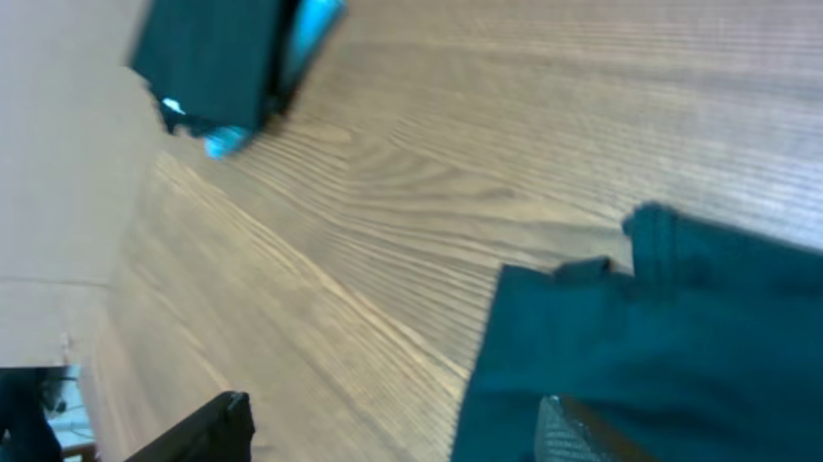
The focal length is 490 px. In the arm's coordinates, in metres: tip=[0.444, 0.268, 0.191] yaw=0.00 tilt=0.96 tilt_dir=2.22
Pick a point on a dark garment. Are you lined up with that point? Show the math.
Dark garment: pixel (715, 348)
Going straight down, the gripper lands at: (624, 402)
Error right in the picture ~ 0.034 m
Error up in the picture ~ 0.021 m
Picture right, in the arm's axes = (cos(yaw), sin(yaw)) = (cos(0.00), sin(0.00)) = (1.000, 0.000)
Picture up, in the arm's axes = (-sin(yaw), cos(yaw)) = (0.000, 1.000)
Move = error right * picture right + error up * picture up = 0.034 * (1.000, 0.000) + 0.021 * (0.000, 1.000) = (0.034, 0.021) m
Goal = tip + move = (0.444, 0.268) + (0.034, 0.021) = (0.478, 0.289) m
Length of the move = sqrt(0.034**2 + 0.021**2) = 0.040 m
Lined up (within 0.02 m)? 0.040 >= 0.02, so no
